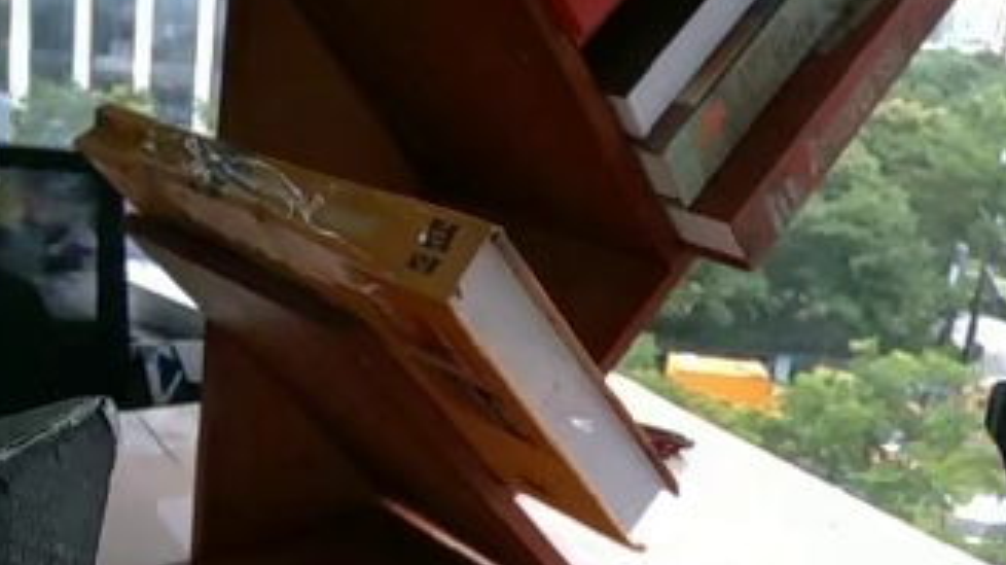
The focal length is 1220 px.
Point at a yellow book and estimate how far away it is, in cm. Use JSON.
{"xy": [424, 273], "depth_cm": 32.5}
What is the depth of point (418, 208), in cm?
33.2
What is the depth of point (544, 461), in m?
0.392
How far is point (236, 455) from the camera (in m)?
0.571
